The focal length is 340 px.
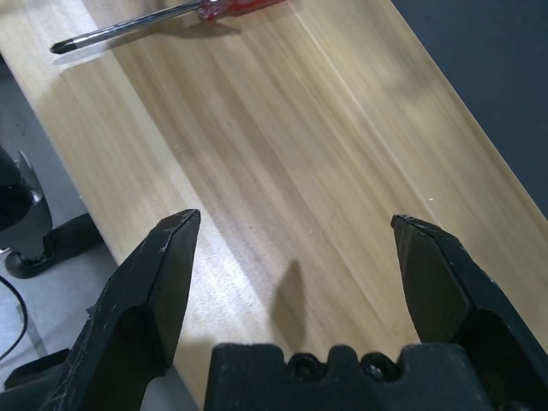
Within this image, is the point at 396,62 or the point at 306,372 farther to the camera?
the point at 396,62

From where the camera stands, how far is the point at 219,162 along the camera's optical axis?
21.1 cm

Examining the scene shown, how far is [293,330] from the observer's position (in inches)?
7.60

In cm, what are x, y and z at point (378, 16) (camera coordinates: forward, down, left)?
(28.9, -16.0, -9.4)

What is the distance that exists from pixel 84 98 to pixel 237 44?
109mm

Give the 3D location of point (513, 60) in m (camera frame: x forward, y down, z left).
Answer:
(0.246, -0.104, -0.177)

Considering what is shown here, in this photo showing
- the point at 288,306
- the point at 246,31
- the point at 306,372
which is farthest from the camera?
the point at 246,31

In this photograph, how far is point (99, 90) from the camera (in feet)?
0.673

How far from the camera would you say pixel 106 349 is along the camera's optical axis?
67mm

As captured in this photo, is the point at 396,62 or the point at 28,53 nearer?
the point at 28,53

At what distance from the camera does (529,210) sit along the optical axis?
0.885ft

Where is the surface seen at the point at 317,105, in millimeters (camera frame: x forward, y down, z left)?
(244, -70, -34)

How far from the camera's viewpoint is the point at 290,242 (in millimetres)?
208

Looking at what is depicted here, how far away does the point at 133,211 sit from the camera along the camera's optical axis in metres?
0.189

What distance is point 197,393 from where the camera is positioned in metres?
0.169

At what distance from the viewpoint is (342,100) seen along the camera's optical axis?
25.1 centimetres

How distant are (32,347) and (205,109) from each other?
0.652m

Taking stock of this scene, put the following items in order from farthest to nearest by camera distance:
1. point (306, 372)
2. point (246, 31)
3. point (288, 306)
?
point (246, 31)
point (288, 306)
point (306, 372)

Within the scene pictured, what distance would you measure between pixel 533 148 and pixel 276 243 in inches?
8.56

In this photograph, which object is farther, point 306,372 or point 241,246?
point 241,246

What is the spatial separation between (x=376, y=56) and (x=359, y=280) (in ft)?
0.590

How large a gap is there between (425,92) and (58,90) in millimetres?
264

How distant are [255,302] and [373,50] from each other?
0.721 ft
